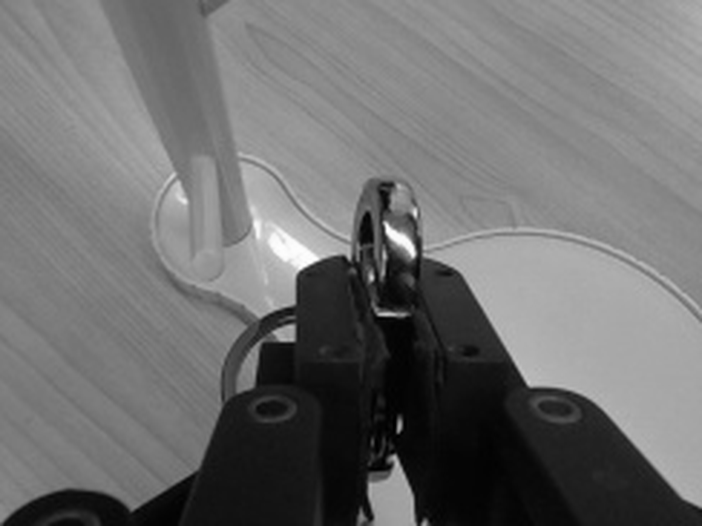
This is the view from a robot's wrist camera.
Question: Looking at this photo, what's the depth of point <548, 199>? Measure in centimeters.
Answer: 26.8

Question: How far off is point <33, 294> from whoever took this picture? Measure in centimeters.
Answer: 24.2

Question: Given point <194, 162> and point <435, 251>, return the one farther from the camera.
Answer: point <435, 251>

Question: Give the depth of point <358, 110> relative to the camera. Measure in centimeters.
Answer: 27.5

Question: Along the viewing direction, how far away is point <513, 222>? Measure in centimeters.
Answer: 26.4

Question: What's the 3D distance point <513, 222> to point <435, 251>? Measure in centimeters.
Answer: 4.2

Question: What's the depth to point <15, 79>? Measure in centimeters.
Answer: 26.9

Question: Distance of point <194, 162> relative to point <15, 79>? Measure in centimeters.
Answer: 15.3

